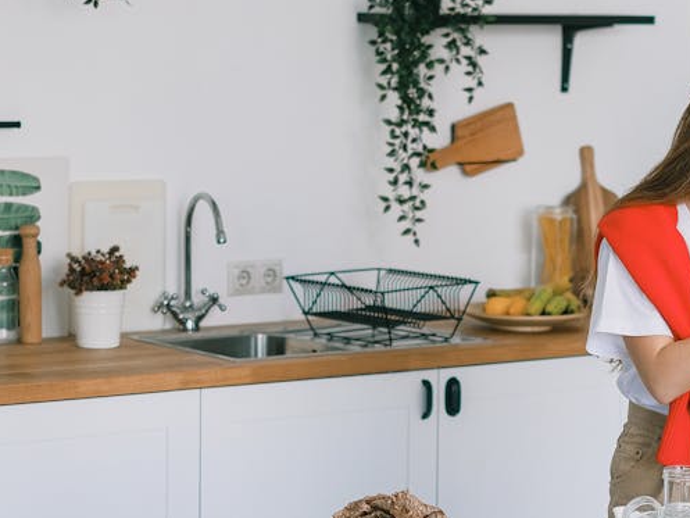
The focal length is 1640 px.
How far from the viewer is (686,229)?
9.21ft

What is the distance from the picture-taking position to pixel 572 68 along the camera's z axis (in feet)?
15.7

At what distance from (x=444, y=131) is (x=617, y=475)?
1826 millimetres

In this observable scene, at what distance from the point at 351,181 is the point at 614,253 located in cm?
178

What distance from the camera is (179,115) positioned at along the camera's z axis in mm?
4241

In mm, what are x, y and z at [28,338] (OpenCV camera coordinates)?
(-754, 187, 4016)

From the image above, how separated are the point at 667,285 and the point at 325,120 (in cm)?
184

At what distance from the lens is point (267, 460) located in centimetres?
381

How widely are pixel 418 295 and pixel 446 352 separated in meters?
0.36

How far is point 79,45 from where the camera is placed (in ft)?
13.5

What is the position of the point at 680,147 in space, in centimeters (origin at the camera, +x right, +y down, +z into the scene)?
(58, -19, 280)

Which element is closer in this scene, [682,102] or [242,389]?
[242,389]

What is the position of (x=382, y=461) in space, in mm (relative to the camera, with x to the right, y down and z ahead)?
(91, 483, 3955)

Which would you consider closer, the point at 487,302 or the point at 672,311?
the point at 672,311

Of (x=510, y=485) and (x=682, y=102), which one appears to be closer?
(x=510, y=485)

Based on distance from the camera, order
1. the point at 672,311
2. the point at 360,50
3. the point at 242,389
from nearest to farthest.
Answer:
the point at 672,311 → the point at 242,389 → the point at 360,50

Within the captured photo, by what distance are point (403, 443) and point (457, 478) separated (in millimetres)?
191

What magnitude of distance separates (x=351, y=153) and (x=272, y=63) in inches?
13.1

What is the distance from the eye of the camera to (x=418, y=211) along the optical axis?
452cm

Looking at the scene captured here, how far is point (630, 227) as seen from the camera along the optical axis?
9.06ft

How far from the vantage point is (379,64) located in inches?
176

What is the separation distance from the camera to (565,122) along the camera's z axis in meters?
4.80

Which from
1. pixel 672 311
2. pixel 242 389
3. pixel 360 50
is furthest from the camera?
pixel 360 50
